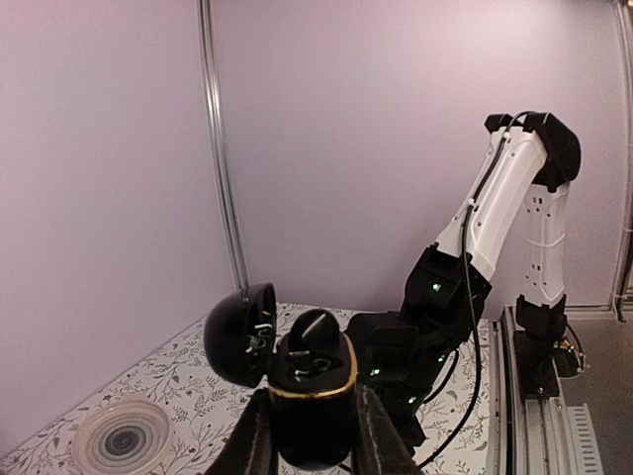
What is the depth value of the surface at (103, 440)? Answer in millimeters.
411

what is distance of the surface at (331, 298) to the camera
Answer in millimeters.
895

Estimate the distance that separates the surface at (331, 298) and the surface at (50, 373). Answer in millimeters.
700

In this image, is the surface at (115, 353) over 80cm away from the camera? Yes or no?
no

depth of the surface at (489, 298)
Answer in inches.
28.0

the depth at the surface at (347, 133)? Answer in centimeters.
75.0

